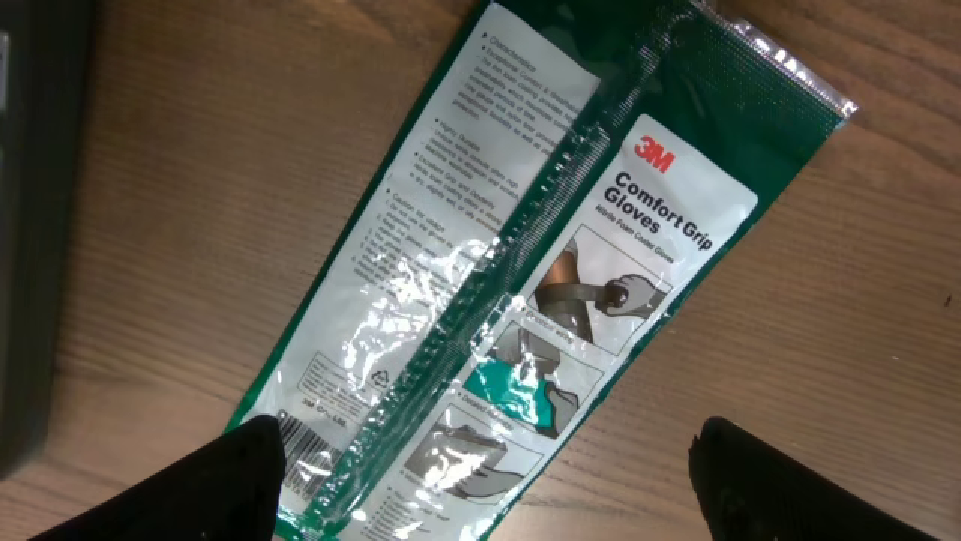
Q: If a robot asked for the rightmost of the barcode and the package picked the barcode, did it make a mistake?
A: Yes.
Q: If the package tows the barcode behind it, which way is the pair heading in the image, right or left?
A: Right.
